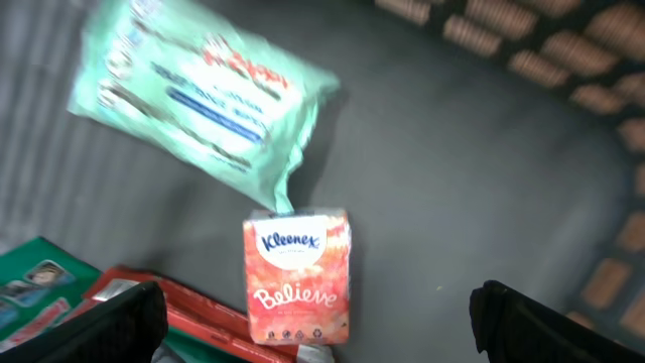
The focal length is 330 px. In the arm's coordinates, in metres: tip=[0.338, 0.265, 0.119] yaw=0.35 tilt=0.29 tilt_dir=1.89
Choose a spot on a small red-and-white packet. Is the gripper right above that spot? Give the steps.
Small red-and-white packet: pixel (298, 243)
Spot straight below the gripper: (320, 224)
Gap right in the image ≈ -0.011 m
Gap up in the image ≈ -0.010 m
Image right, in the arm's axes = (cos(yaw), sin(yaw)) = (cos(0.35), sin(0.35)) = (0.939, 0.343)
Image up, in the arm's axes = (-sin(yaw), cos(yaw)) = (-0.343, 0.939)
Move = gap right × image right + gap up × image up = -0.011 × (0.939, 0.343) + (-0.010) × (-0.343, 0.939) = (-0.007, -0.013) m
Goal = tip + move = (0.338, 0.265) + (-0.007, -0.013) = (0.331, 0.252) m
Distance to move = √((-0.007)² + (-0.013)²) = 0.015 m
Lined up (within 0.02 m)? 0.015 < 0.02, so yes
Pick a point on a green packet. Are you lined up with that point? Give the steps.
Green packet: pixel (186, 82)
Spot straight below the gripper: (320, 224)
Gap right in the image ≈ -0.062 m
Gap up in the image ≈ 0.069 m
Image right, in the arm's axes = (cos(yaw), sin(yaw)) = (cos(0.35), sin(0.35)) = (0.939, 0.343)
Image up, in the arm's axes = (-sin(yaw), cos(yaw)) = (-0.343, 0.939)
Move = gap right × image right + gap up × image up = -0.062 × (0.939, 0.343) + 0.069 × (-0.343, 0.939) = (-0.082, 0.044) m
Goal = tip + move = (0.338, 0.265) + (-0.082, 0.044) = (0.256, 0.309) m
Distance to move = √((-0.082)² + 0.044²) = 0.093 m
Lined up (within 0.02 m)? 0.093 ≥ 0.02, so no
